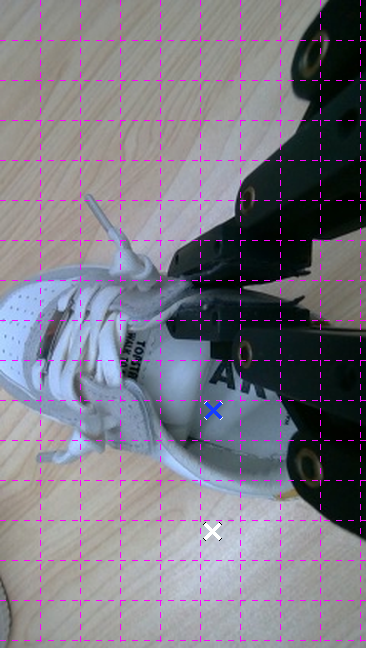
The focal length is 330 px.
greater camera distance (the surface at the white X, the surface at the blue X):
surface at the white X
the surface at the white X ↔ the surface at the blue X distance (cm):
7
